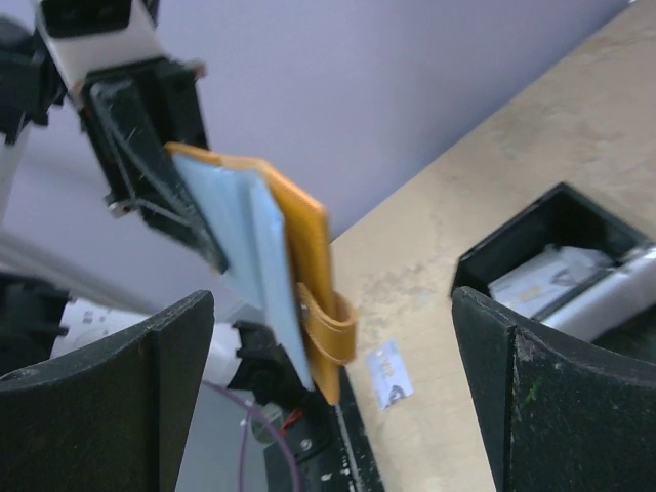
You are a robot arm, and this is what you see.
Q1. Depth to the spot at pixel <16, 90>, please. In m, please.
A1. 0.262 m

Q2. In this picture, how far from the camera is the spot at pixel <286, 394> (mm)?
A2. 560 mm

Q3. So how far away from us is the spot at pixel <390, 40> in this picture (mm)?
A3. 608 mm

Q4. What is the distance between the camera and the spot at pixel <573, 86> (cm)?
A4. 60.3 cm

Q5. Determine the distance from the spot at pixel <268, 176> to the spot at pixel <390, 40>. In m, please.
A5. 0.532 m

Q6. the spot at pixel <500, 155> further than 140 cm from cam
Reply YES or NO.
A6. NO

